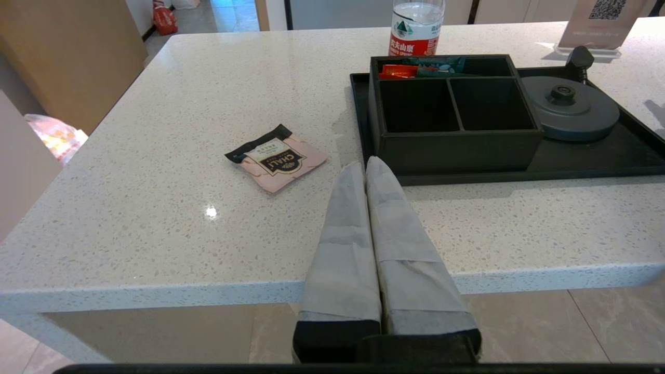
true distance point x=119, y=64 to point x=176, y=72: 75.8 in
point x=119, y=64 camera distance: 81.2 in
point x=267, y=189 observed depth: 14.1 in
